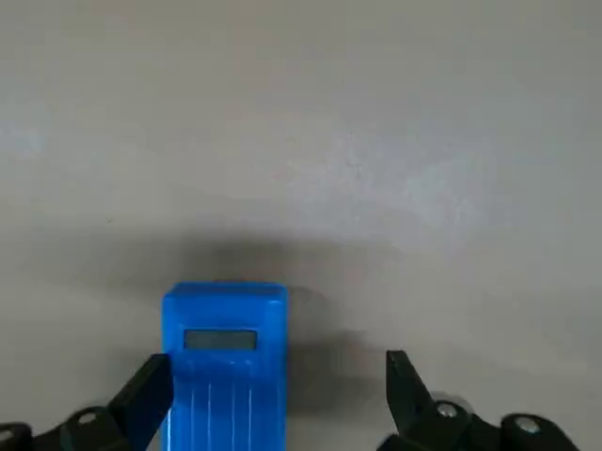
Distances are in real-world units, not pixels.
From the spot at pixel (457,20) to the spot at pixel (7,151) it is twenty-four centimetres.
From the spot at pixel (244,311) to the spot at pixel (241,407) it is four centimetres.
From the spot at pixel (208,314) to the spot at pixel (5,159) it is fourteen centimetres.
